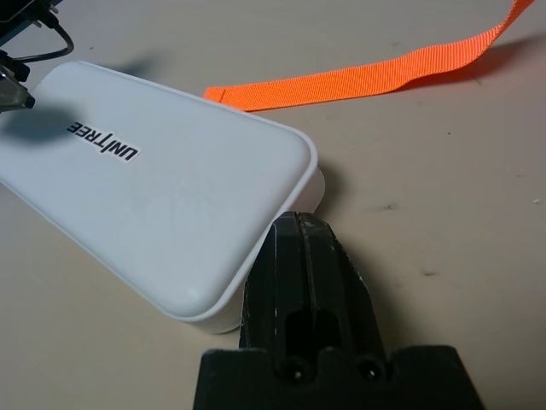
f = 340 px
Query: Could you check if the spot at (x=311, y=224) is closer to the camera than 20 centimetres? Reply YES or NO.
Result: YES
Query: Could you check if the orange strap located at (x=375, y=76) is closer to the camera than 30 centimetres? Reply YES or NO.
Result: YES
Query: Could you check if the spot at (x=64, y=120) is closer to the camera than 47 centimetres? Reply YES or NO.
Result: YES
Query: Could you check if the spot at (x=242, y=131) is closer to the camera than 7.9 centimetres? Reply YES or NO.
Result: NO
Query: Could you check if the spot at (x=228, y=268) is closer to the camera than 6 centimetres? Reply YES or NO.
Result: NO
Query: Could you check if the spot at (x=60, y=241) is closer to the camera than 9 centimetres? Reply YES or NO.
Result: NO
